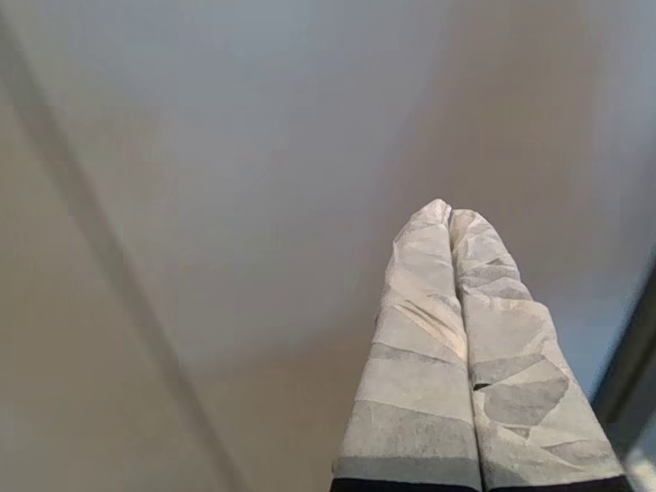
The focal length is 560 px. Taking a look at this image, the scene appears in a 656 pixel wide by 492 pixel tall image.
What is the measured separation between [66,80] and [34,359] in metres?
0.192

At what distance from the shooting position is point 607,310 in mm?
660

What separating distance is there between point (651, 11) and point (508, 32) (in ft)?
0.399

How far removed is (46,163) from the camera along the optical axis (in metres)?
0.300

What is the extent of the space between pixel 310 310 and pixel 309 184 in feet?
0.399

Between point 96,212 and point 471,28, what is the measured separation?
9.42 inches

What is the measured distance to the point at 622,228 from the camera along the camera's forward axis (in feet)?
1.801

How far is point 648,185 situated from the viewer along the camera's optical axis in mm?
517

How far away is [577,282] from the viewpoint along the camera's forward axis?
0.585 meters

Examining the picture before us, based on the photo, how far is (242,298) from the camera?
0.413m

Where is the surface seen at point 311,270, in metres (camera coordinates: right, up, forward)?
(-0.011, -0.018, 0.421)

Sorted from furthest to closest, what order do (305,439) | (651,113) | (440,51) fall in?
(305,439), (651,113), (440,51)

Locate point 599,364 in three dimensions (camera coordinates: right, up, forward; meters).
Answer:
(0.390, -0.169, 0.769)

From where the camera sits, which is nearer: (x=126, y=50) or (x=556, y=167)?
(x=126, y=50)

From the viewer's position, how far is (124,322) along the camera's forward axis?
388 millimetres

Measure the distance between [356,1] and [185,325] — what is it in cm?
24.4

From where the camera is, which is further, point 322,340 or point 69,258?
point 322,340

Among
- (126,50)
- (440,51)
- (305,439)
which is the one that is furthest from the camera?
(305,439)

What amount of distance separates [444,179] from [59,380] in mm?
298

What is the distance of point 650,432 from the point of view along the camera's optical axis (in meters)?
0.812

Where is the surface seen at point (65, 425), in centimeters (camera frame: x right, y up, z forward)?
(-18.8, -13.0, 43.4)

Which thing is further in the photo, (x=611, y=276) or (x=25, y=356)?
(x=611, y=276)

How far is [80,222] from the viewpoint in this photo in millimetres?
329
